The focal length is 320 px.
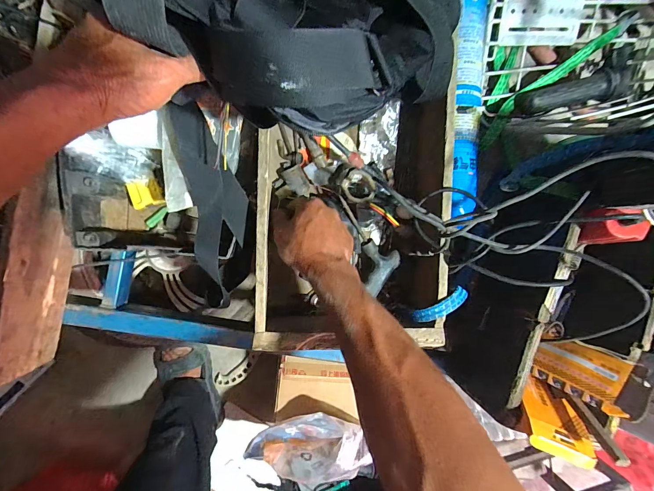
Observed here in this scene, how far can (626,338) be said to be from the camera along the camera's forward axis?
16.15 inches

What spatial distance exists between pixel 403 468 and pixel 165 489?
54.7cm

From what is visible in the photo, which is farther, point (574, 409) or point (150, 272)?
point (150, 272)

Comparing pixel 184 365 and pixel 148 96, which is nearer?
pixel 148 96

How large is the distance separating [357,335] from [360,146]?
0.284 meters

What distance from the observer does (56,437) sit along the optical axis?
2.653ft

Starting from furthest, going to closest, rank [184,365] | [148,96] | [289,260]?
[184,365]
[289,260]
[148,96]

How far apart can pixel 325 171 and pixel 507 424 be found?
1.273 feet

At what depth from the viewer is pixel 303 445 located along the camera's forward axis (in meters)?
0.766

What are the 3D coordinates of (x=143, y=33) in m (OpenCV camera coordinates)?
(-0.123, -0.141, 0.217)

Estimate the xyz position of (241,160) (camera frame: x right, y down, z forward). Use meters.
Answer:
(-0.110, -0.109, 0.419)

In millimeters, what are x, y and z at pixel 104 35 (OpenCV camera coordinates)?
(-155, -146, 227)

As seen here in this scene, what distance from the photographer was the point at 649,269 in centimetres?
41.4

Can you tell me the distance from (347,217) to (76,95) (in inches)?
11.92

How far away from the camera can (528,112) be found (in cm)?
48.1

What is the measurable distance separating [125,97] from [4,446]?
3.497 ft

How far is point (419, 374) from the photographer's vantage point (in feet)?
0.843

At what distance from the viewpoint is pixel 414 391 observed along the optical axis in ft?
0.808

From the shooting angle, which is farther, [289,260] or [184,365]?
[184,365]

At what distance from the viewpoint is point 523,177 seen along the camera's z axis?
40.4 cm

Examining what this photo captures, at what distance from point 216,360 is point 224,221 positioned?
595 millimetres

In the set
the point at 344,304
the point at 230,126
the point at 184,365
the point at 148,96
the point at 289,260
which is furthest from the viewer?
the point at 184,365

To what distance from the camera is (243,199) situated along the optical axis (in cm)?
38.8
